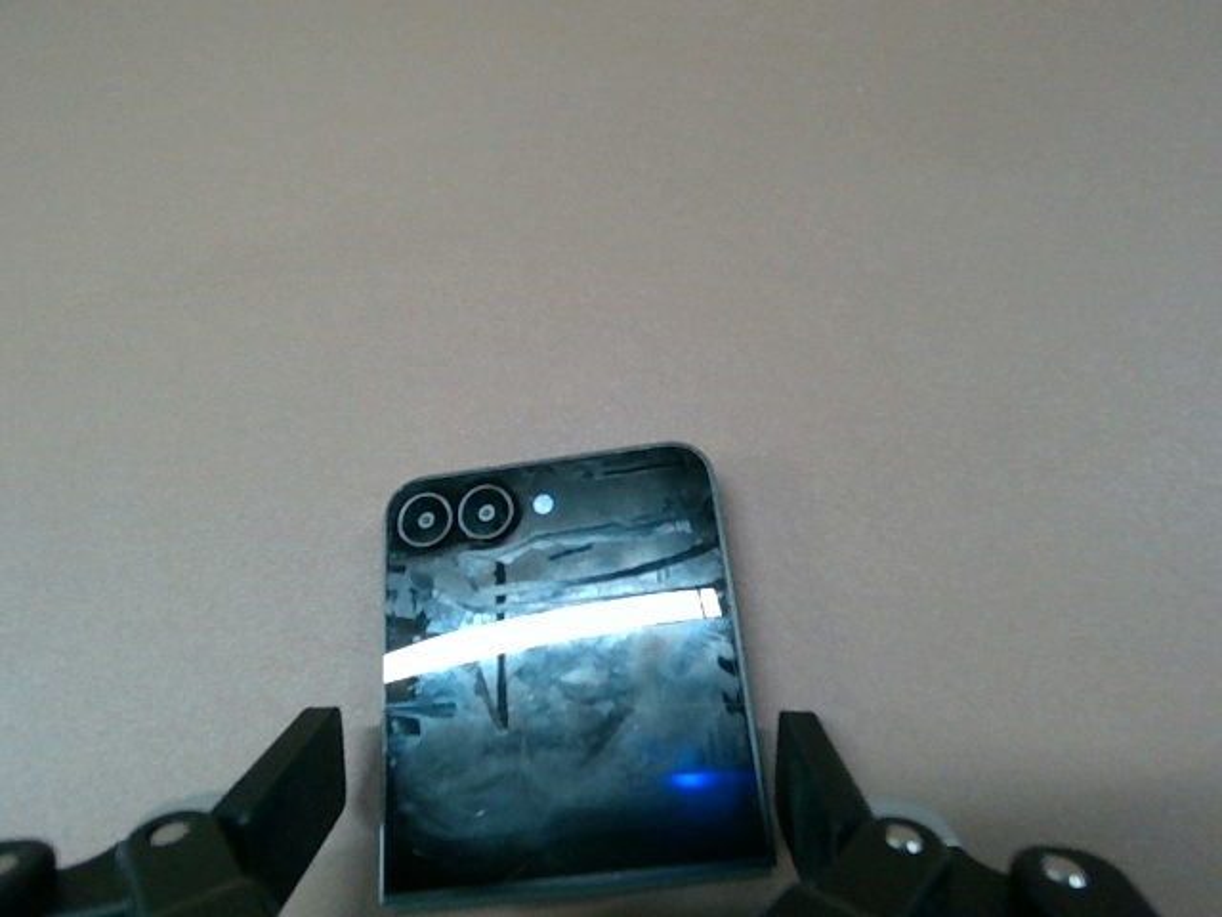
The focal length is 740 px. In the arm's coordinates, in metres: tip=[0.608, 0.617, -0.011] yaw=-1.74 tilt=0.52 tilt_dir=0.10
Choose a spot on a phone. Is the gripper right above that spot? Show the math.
Phone: pixel (569, 749)
Where the gripper would land: (567, 730)
Error right in the image ≈ 0.006 m
Error up in the image ≈ -0.004 m
Image right, in the arm's axes = (cos(yaw), sin(yaw)) = (cos(-1.74), sin(-1.74)) = (-0.168, -0.986)
Image up, in the arm's axes = (-sin(yaw), cos(yaw)) = (0.986, -0.168)
Move = error right × image right + error up × image up = 0.006 × (-0.168, -0.986) + (-0.004) × (0.986, -0.168) = (-0.005, -0.005) m
Goal = tip + move = (0.608, 0.617) + (-0.005, -0.005) = (0.603, 0.612) m
Distance to move = √((-0.005)² + (-0.005)²) = 0.007 m
Lined up (within 0.02 m)? 0.007 < 0.02, so yes
